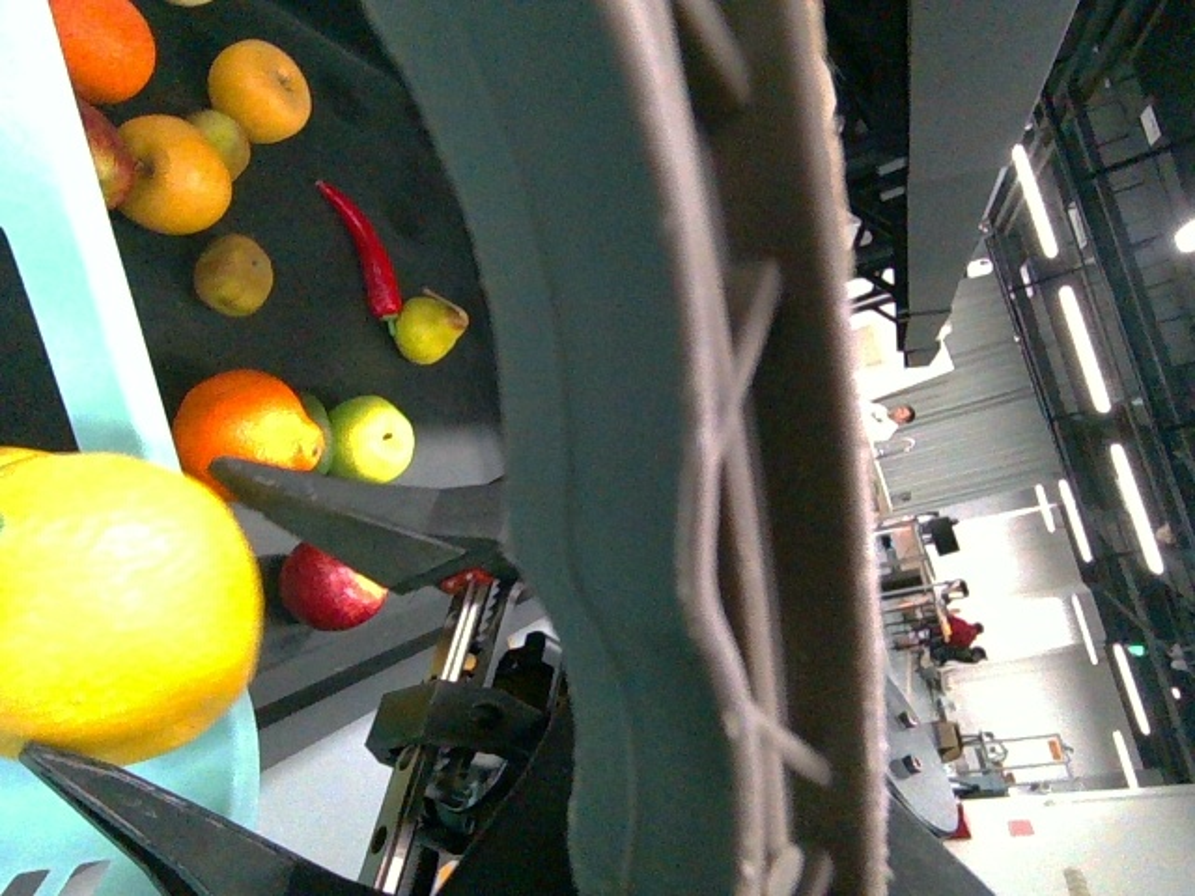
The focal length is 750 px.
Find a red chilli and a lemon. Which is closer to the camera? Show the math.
Red chilli: at (383, 294), depth ≈ 74.8 cm
Lemon: at (81, 587), depth ≈ 12.0 cm
Comparison: 12.0 < 74.8
Closer: lemon
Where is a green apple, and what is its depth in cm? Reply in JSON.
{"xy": [370, 430], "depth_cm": 61.2}
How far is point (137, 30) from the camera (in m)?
0.478
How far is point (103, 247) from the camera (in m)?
0.158
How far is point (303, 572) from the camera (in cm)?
53.3
